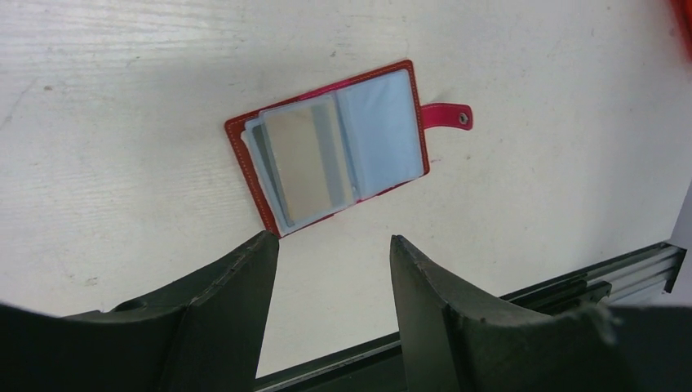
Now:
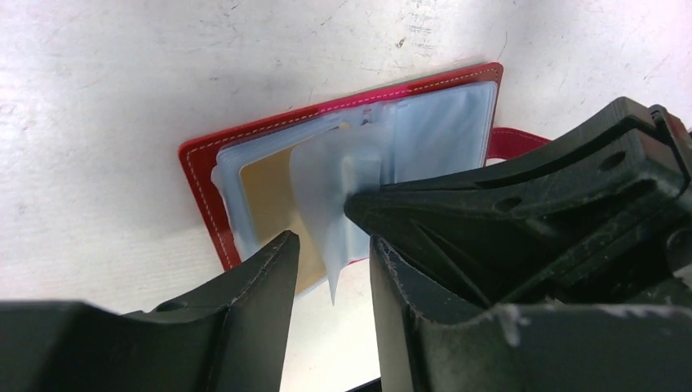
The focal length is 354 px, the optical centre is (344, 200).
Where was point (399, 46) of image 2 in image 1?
[333, 56]
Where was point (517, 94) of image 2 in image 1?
[432, 77]
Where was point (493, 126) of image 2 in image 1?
[421, 101]
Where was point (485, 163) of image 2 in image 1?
[423, 128]
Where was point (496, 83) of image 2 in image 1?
[410, 72]
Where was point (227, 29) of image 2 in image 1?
[234, 59]
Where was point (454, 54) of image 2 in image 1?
[372, 56]
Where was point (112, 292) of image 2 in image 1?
[185, 219]
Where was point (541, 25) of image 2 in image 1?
[431, 31]
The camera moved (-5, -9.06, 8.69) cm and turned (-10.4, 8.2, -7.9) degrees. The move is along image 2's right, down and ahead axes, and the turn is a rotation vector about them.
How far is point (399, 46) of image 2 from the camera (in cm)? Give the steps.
Match in image 1: (333, 56)
Lens distortion: small
Without the rotation = (333, 56) rotated by (10.4, -8.2, 7.9) degrees = (305, -32)
Parallax in x = 305 - 399 = -94 px
Pixels from centre = 305 - 344 = -39 px
Depth = (focal length * move right - pixels from centre * move ahead) / parallax = (354 * (-5) - (-39) * 8.69) / (-94) = (-1770 - (-338.91)) / (-94) = -1431.09 / (-94) = 15.2 cm
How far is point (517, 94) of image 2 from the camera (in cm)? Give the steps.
Match in image 1: (432, 77)
Lens distortion: small
Without the rotation = (432, 77) rotated by (10.4, -8.2, 7.9) degrees = (406, 15)
Parallax in x = 406 - 517 = -111 px
Pixels from centre = 406 - 344 = 62 px
Depth = (focal length * move right - pixels from centre * move ahead) / parallax = (354 * (-5) - 62 * 8.69) / (-111) = (-1770 - 538.78) / (-111) = -2308.78 / (-111) = 20.8 cm
